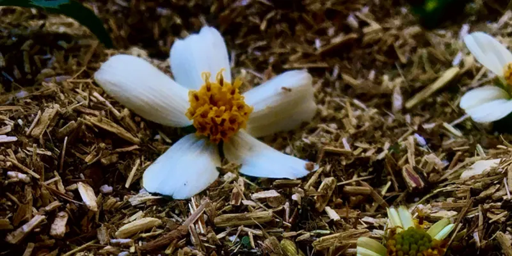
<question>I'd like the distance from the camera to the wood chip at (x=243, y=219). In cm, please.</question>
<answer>approximately 9.3 cm</answer>
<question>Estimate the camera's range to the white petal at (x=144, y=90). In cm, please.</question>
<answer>approximately 10.5 cm</answer>
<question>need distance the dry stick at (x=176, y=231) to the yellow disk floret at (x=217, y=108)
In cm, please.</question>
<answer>approximately 2.0 cm</answer>
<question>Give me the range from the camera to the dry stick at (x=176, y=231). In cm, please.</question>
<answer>approximately 9.1 cm</answer>
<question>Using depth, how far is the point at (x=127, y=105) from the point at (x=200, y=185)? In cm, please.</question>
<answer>approximately 1.7 cm</answer>
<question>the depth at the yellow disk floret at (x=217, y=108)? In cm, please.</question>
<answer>approximately 10.3 cm</answer>
